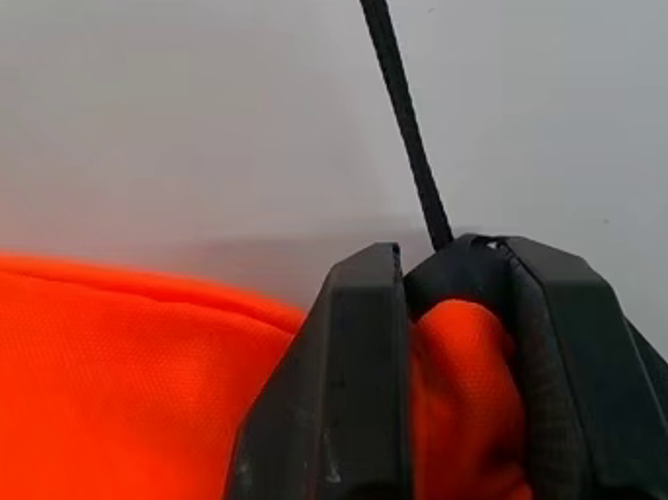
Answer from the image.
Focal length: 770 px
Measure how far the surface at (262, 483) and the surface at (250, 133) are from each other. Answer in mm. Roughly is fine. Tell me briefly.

Approximately 58 millimetres.

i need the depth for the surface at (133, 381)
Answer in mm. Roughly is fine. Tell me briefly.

Maybe 93 millimetres.

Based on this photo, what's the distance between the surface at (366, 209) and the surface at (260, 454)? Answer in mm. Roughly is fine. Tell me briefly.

Around 47 millimetres, point to point.

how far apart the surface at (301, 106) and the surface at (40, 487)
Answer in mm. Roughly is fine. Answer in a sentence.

That's roughly 59 millimetres.

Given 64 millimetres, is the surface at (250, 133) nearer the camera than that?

nope

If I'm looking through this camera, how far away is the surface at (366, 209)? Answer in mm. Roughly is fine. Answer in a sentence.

The surface at (366, 209) sits about 105 millimetres away.

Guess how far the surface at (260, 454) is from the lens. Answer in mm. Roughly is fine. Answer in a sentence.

It's roughly 65 millimetres from the lens.

